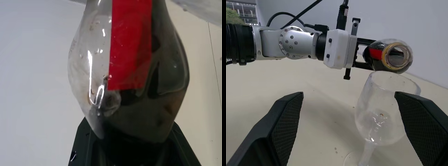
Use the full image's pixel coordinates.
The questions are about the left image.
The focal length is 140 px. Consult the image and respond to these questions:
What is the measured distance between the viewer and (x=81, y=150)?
2.35 inches

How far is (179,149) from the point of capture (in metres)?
0.064

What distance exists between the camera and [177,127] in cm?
7.5

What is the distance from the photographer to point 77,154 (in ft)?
0.192

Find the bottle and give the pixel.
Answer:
(132, 69)

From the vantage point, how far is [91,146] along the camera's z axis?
6.1cm

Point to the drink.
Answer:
(163, 86)

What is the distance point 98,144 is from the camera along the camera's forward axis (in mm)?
64
